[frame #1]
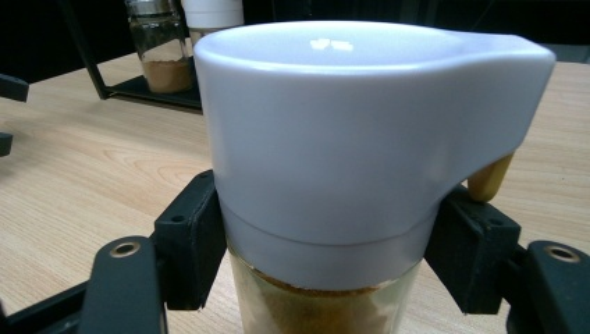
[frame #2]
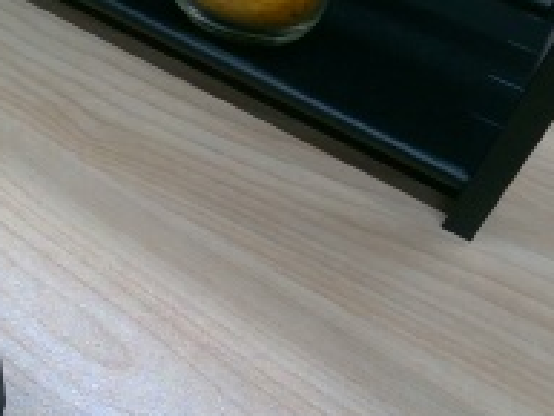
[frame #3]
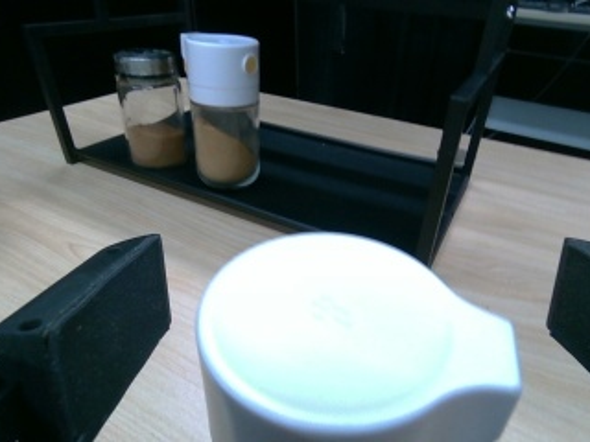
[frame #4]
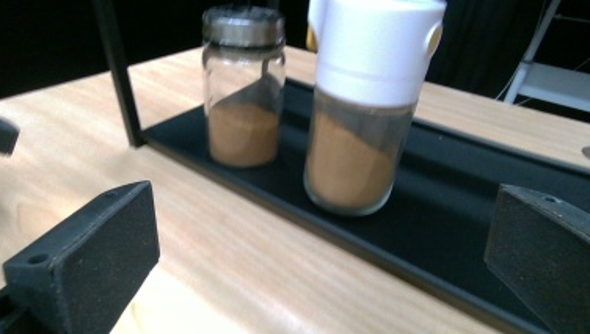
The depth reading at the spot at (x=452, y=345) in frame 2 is 13.3 centimeters.
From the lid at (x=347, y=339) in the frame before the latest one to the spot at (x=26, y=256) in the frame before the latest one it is 30.4 centimeters.
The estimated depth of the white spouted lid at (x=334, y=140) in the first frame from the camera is 4.6 centimeters.
